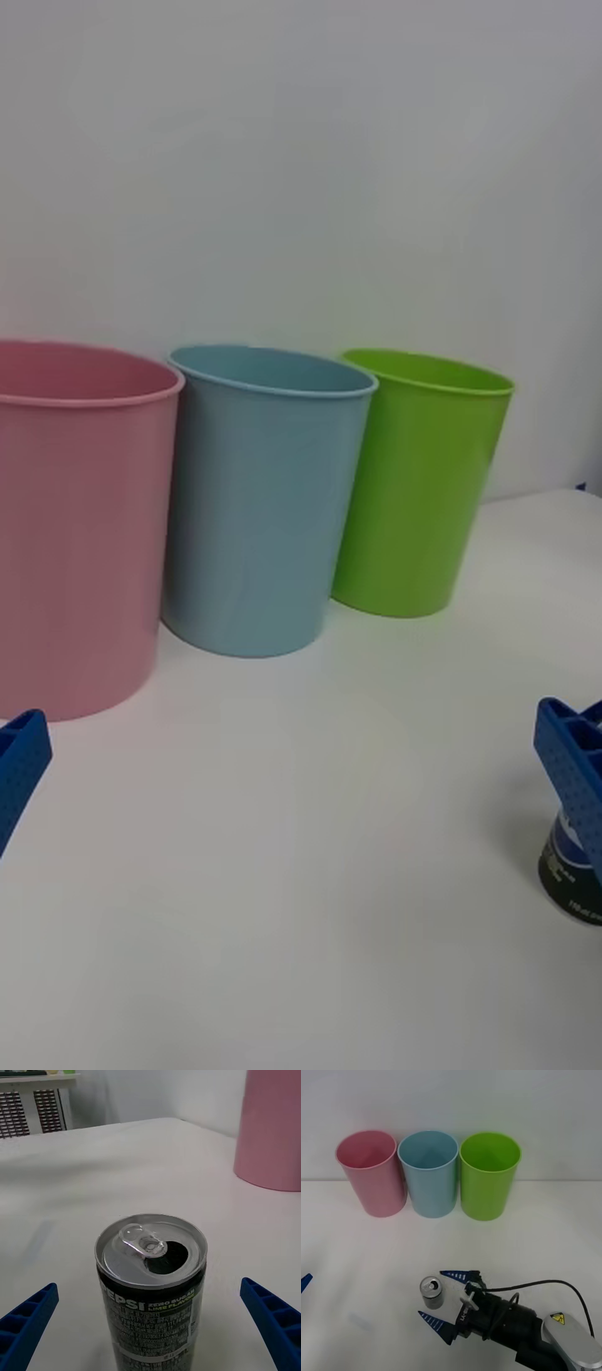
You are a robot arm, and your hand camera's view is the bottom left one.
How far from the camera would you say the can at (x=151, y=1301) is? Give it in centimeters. 9.7
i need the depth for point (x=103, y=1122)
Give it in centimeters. 148.7
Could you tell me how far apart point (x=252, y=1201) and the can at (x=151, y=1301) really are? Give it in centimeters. 29.9
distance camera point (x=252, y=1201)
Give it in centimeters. 35.2
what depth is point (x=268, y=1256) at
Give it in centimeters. 25.5
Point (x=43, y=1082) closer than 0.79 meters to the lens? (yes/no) No.
